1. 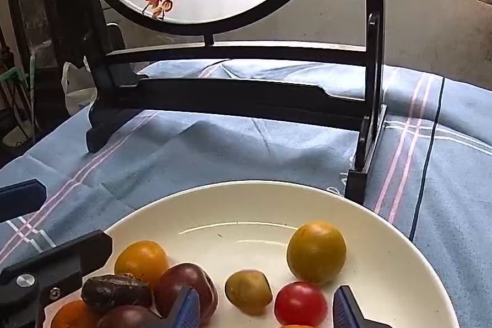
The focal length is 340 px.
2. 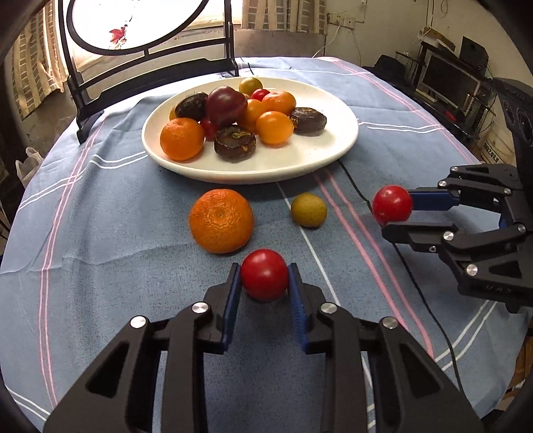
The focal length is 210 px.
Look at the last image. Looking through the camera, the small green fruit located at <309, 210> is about 143 millimeters away.
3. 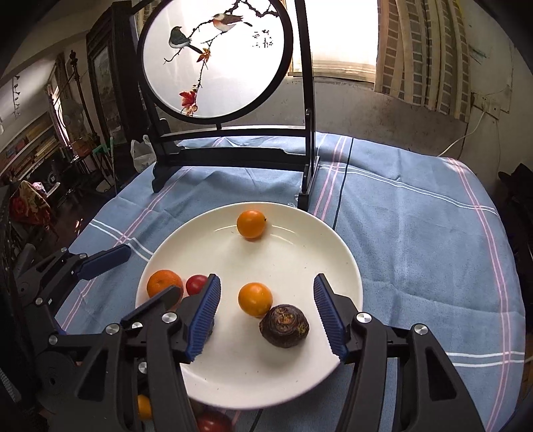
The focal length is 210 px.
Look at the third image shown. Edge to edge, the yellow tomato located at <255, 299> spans 35 millimeters.
